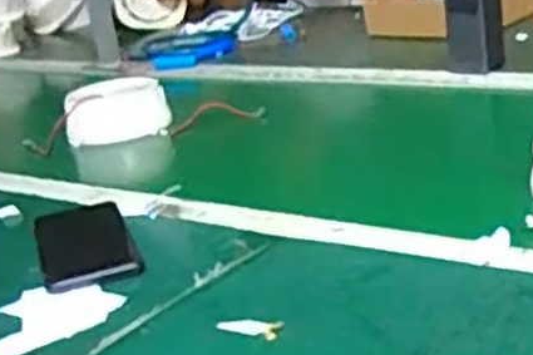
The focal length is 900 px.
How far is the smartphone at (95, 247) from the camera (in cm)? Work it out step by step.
Edge pixels: (40, 268), (136, 246)
True size parallel to the image plane ≈ 8.2 cm
Size in pixels = √((136 − 40)² + (268 − 246)²) = 98 px
Distance from the camera = focal length × true size / size in pixels = 900 × 8.2 / 98 = 75.3 cm
